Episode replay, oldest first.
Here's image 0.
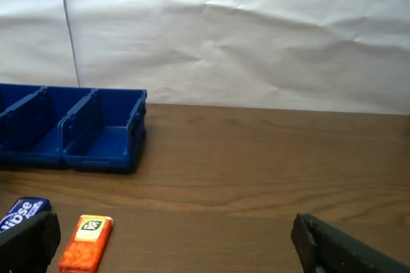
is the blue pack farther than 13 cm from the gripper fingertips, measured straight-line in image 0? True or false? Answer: true
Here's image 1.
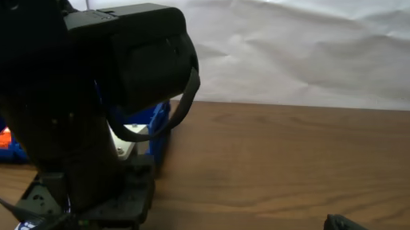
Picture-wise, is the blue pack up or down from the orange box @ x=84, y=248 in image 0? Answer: up
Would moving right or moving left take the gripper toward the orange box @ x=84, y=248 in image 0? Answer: left
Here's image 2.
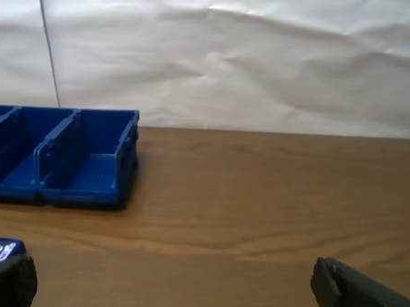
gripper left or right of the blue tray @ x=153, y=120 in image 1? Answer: right
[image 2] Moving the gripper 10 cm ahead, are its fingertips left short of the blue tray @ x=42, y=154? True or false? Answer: true
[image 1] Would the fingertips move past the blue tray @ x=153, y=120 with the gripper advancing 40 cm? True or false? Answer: true
